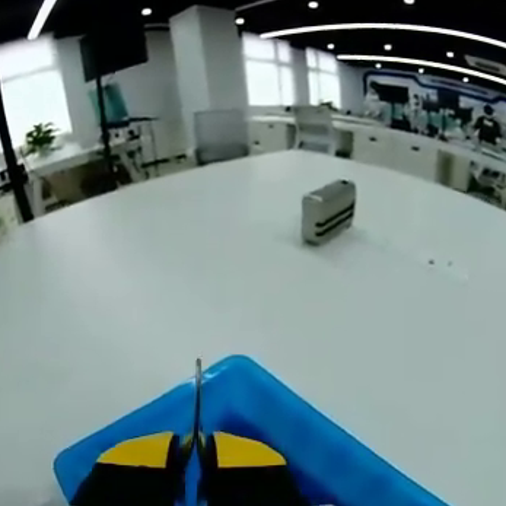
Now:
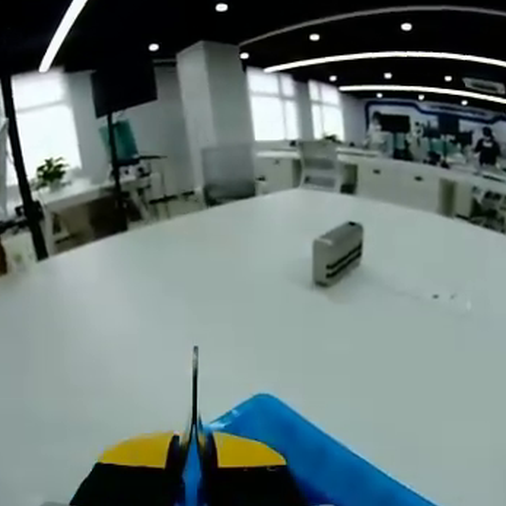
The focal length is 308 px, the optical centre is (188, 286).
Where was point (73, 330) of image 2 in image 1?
[51, 291]
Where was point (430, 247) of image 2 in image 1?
[426, 213]
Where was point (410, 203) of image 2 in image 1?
[406, 170]
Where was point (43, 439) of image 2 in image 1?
[14, 406]
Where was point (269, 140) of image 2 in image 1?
[263, 105]
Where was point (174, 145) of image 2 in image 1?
[165, 107]
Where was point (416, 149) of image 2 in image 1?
[414, 121]
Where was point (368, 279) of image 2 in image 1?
[360, 240]
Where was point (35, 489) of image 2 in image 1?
[5, 459]
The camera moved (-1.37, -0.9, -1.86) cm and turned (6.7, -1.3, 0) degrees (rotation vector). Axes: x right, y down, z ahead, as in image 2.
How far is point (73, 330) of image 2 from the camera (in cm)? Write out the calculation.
Same point in image 1: (51, 291)
Lens distortion: too large to triangulate
Depth ≈ 37.8 cm
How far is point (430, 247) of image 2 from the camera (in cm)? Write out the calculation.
Same point in image 1: (426, 213)
Lens distortion: too large to triangulate
Depth ≈ 48.3 cm
